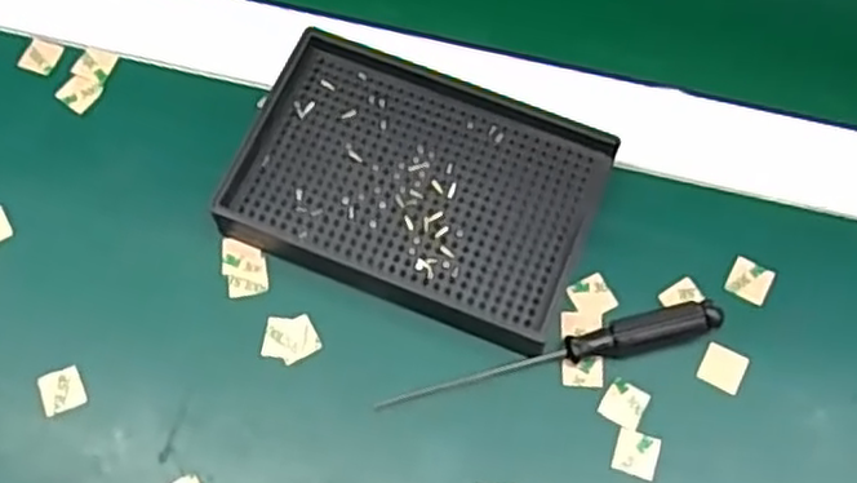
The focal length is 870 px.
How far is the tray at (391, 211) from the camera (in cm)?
34.5
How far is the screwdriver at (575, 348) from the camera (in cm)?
32.4
